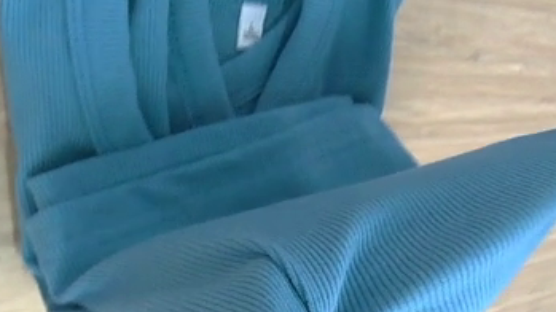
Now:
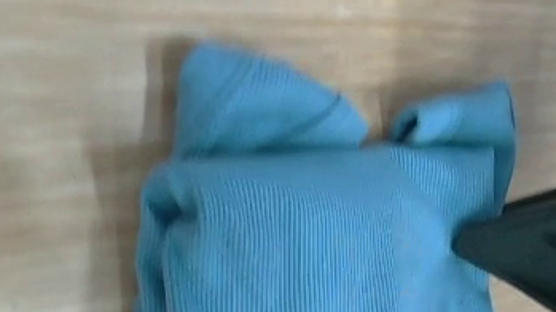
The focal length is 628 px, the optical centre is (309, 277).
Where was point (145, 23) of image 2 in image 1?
out of view
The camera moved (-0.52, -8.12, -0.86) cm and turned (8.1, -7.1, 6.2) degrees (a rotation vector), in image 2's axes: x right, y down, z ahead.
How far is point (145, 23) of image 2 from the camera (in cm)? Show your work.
Match in image 1: out of view, so can't triangulate
Estimated depth ≈ 19.0 cm
